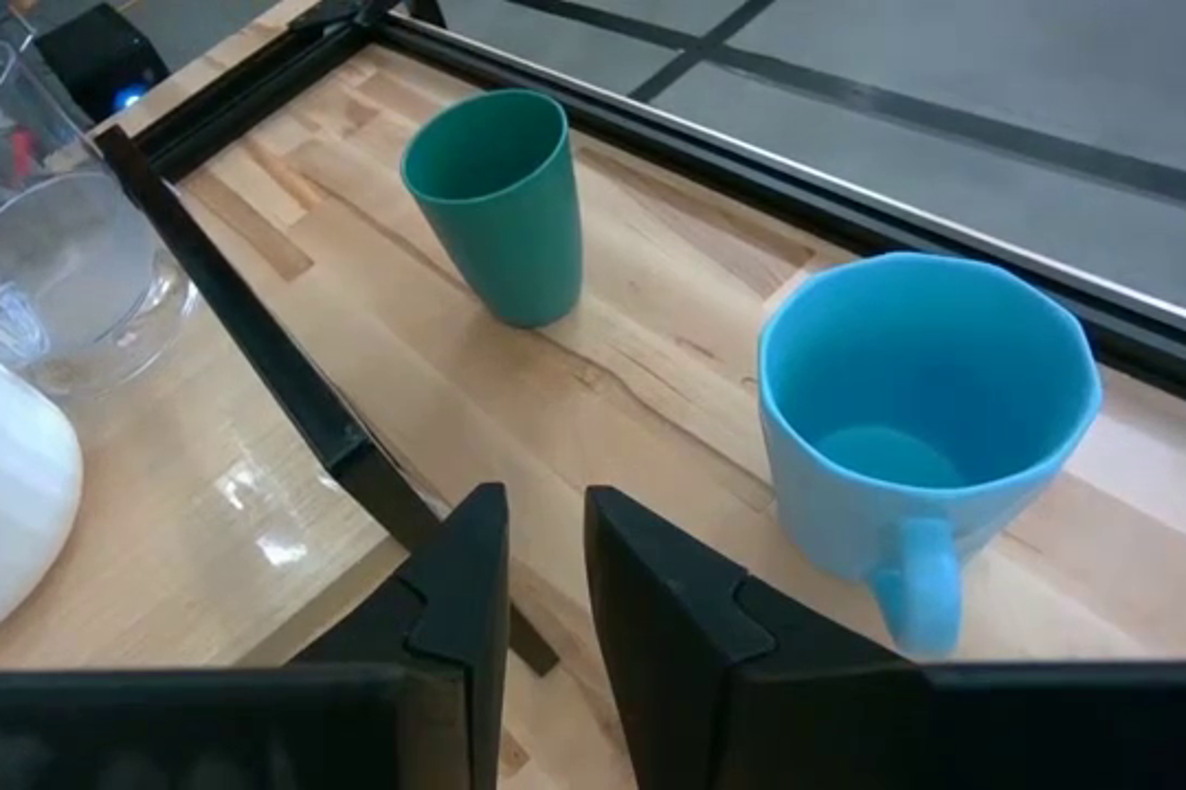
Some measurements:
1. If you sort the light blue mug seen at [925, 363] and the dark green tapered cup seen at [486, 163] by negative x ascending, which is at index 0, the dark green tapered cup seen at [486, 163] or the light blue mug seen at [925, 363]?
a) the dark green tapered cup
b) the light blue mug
b
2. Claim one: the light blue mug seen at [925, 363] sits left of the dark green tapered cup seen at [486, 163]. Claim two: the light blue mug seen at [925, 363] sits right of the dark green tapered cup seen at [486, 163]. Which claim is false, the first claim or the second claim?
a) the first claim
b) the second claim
a
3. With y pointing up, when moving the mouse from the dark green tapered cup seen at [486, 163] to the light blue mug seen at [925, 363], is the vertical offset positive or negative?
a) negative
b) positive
a
